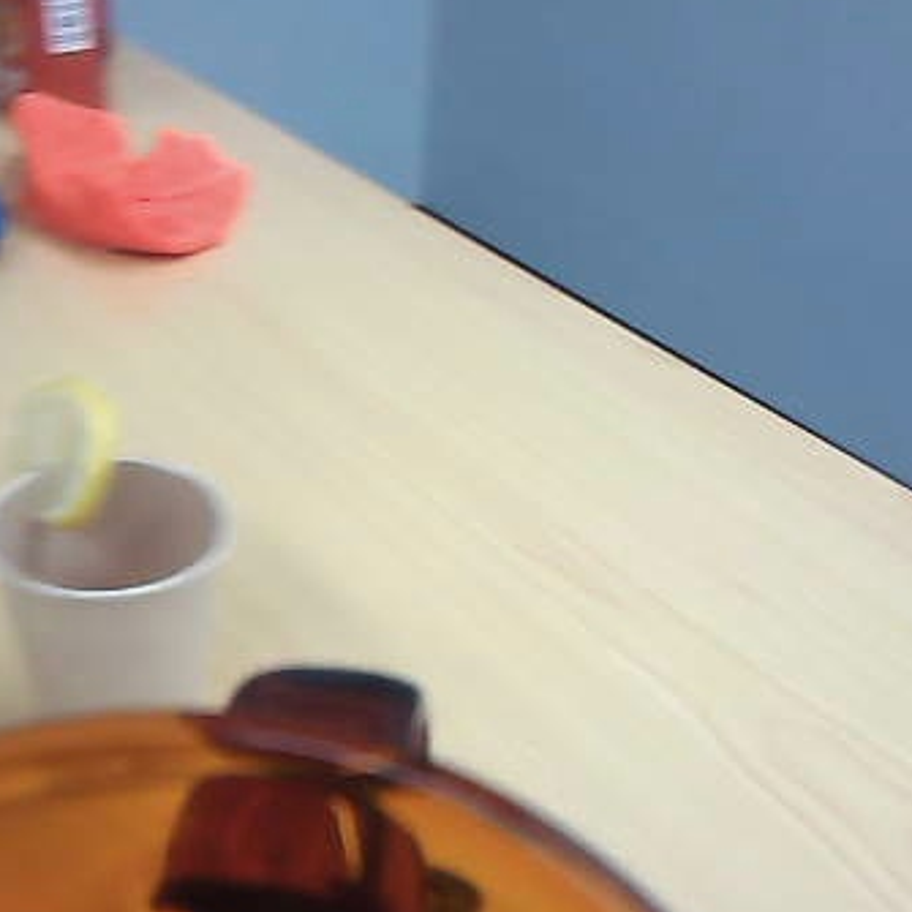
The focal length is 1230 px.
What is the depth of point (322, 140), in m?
2.420
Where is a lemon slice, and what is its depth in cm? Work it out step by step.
Position in the image: (69, 423)
Endpoints: (48, 520), (76, 378)
Size in the image = √((76 − 48)² + (520 − 378)²) = 145 px
Physical size ≈ 4.7 cm
Depth = focal length × physical size / size in the image = 1230 × 4.7 / 145 = 39.9 cm
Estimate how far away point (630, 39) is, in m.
2.050
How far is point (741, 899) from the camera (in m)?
0.407
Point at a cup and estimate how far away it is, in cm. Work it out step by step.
Position in the image: (110, 600)
Endpoints: (7, 592), (213, 580)
Size in the image = √((213 − 7)² + (592 − 580)²) = 206 px
Physical size ≈ 6.0 cm
Depth = focal length × physical size / size in the image = 1230 × 6.0 / 206 = 35.8 cm
